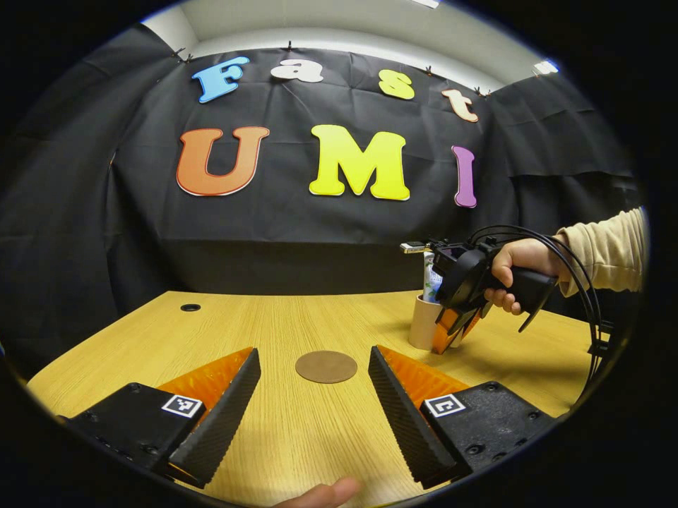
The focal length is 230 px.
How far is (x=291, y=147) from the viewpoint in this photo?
0.65 metres

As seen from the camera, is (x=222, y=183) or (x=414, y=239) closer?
(x=222, y=183)

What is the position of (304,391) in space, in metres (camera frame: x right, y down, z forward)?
(-0.042, 0.215, 0.254)

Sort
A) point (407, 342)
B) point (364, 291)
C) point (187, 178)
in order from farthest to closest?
1. point (364, 291)
2. point (187, 178)
3. point (407, 342)

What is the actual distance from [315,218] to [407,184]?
0.39 m

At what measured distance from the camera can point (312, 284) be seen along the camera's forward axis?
68.8cm

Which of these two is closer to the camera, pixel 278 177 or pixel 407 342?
pixel 407 342

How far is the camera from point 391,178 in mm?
763

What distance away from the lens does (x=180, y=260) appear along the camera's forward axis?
0.55 meters

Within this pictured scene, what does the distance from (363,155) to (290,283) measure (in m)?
0.55

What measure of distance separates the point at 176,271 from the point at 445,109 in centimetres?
143.6

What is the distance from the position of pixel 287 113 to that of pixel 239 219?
468mm

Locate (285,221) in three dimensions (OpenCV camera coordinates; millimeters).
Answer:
(-155, -110, 643)

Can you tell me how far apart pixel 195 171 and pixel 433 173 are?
852 millimetres

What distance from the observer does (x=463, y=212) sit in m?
0.86

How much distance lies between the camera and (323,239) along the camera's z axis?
68.1 centimetres

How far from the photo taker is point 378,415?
0.21 metres

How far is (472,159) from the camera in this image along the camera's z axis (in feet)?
2.85

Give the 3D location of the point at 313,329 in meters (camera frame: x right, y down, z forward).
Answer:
(-0.054, 0.188, 0.465)

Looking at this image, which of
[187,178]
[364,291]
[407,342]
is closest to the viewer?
[407,342]

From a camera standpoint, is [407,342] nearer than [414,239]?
Yes

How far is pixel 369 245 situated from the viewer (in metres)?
0.73

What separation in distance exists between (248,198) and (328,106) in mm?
519
